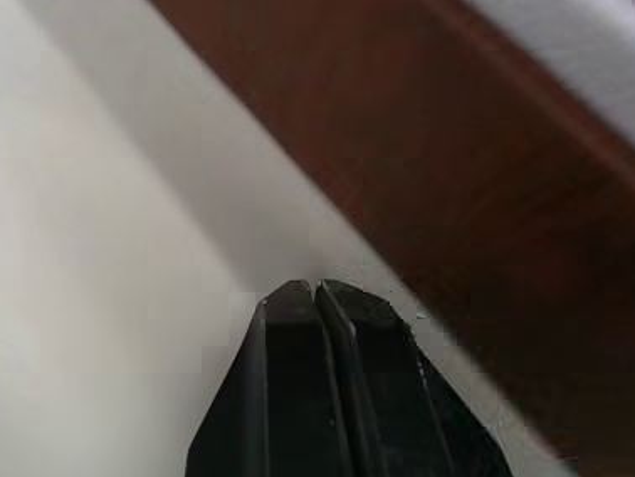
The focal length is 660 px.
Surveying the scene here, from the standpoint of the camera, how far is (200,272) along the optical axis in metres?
0.106

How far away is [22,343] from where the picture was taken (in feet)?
0.319

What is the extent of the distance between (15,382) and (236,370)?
4.3 cm

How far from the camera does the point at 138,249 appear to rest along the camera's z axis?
10.7cm

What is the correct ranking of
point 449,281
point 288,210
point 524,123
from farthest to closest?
point 288,210 > point 449,281 > point 524,123

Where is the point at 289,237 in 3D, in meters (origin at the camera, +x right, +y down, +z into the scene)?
(-0.005, 0.000, 0.110)

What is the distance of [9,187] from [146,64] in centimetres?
3.5

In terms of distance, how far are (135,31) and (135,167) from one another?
0.032 m

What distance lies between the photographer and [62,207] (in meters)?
0.110

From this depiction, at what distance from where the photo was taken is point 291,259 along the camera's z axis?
0.108 meters

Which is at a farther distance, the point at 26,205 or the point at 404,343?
the point at 26,205

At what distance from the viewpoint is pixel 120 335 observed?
0.100m

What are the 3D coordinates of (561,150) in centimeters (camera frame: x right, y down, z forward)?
(2.2, -0.8, 6.3)

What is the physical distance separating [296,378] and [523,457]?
0.152ft

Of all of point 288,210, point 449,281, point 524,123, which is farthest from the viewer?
point 288,210

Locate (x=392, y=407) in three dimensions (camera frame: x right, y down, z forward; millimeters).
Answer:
(7, 17, 67)

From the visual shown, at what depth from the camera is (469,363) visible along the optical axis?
0.332ft

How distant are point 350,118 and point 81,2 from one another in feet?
0.245

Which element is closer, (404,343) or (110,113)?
(404,343)

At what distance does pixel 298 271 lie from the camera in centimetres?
10.7

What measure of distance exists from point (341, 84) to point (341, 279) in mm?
33

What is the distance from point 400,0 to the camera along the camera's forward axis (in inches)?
2.77

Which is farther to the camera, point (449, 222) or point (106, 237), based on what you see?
point (106, 237)
